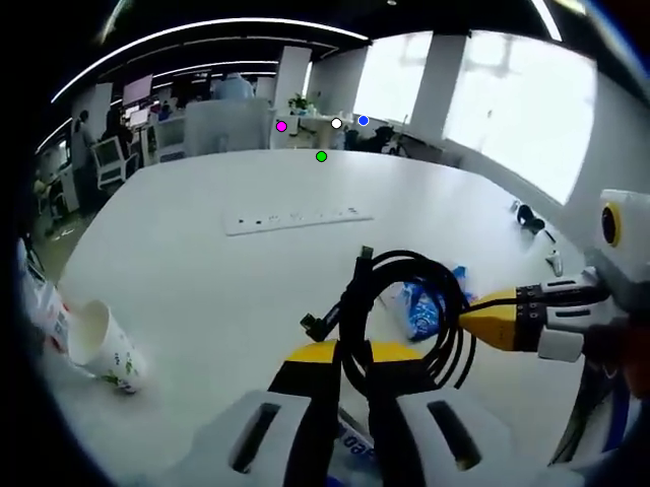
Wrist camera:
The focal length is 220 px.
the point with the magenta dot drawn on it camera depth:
7.9 feet.
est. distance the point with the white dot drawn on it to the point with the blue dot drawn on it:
2.7 feet.
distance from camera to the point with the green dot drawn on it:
2.6 feet.
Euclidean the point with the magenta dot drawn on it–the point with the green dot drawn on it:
7.2 feet.
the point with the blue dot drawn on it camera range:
8.2 feet.
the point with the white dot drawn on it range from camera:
10.3 feet.
